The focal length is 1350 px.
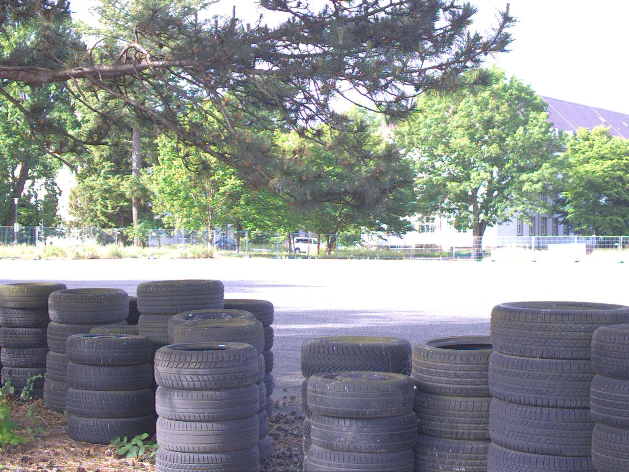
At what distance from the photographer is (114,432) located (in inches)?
366

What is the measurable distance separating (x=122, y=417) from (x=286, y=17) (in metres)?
3.72

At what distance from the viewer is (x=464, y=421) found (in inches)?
278

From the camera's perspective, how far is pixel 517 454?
21.6ft

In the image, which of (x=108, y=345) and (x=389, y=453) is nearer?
(x=389, y=453)

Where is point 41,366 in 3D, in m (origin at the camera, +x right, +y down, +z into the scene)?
(-2.31, 1.10, 11.40)

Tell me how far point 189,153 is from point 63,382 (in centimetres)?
212

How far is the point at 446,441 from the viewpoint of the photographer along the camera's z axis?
7140mm

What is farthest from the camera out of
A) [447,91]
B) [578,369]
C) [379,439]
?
[447,91]

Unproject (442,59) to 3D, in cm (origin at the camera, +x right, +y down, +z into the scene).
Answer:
(106, -145, 1112)

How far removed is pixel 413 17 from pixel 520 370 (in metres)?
5.13

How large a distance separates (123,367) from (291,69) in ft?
8.38

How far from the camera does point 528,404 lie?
6494 millimetres

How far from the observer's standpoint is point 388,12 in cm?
1075

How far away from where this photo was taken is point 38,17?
1209 cm

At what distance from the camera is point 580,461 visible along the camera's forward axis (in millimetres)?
6396

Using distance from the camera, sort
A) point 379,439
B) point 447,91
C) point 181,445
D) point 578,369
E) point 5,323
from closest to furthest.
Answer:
point 578,369
point 379,439
point 181,445
point 447,91
point 5,323

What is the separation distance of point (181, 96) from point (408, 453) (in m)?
4.11

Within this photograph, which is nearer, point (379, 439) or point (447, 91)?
point (379, 439)

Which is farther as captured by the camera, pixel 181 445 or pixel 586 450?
pixel 181 445

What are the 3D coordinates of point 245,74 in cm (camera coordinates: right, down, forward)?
(-52, -120, 1008)

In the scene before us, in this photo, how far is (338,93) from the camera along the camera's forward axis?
31.3ft

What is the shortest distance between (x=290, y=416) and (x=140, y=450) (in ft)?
6.44
